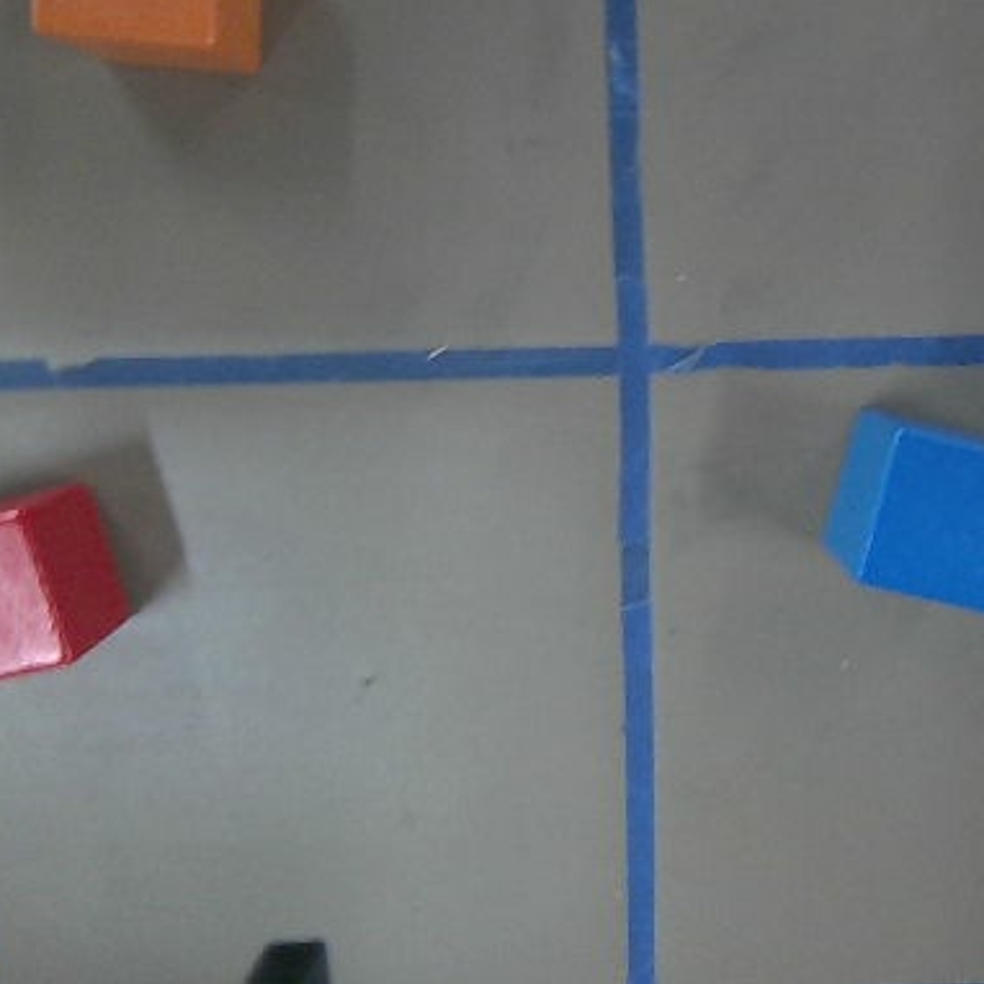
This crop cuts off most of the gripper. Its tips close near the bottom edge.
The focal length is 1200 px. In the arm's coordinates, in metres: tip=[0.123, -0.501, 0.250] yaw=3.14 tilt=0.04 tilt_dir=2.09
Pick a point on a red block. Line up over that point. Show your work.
Red block: pixel (6, 588)
Where the gripper would land: (620, 595)
Error right in the image ≈ -0.183 m
Error up in the image ≈ 0.018 m
Image right, in the arm's axes = (cos(yaw), sin(yaw)) = (cos(3.14), sin(3.14)) = (-1.000, 0.002)
Image up, in the arm's axes = (-sin(yaw), cos(yaw)) = (-0.002, -1.000)
Move = error right × image right + error up × image up = -0.183 × (-1.000, 0.002) + 0.018 × (-0.002, -1.000) = (0.183, -0.018) m
New position = tip + move = (0.123, -0.501) + (0.183, -0.018) = (0.306, -0.519) m
Distance to move = √(0.183² + (-0.018)²) = 0.184 m
Lined up to begin with (within 0.02 m)? 0.184 ≥ 0.02, so no
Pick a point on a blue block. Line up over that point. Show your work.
Blue block: pixel (938, 506)
Where the gripper would land: (620, 595)
Error right in the image ≈ 0.093 m
Error up in the image ≈ 0.035 m
Image right, in the arm's axes = (cos(yaw), sin(yaw)) = (cos(3.14), sin(3.14)) = (-1.000, 0.002)
Image up, in the arm's axes = (-sin(yaw), cos(yaw)) = (-0.002, -1.000)
Move = error right × image right + error up × image up = 0.093 × (-1.000, 0.002) + 0.035 × (-0.002, -1.000) = (-0.093, -0.035) m
New position = tip + move = (0.123, -0.501) + (-0.093, -0.035) = (0.030, -0.536) m
Distance to move = √((-0.093)² + (-0.035)²) = 0.099 m
Lined up to begin with (within 0.02 m)? 0.099 ≥ 0.02, so no
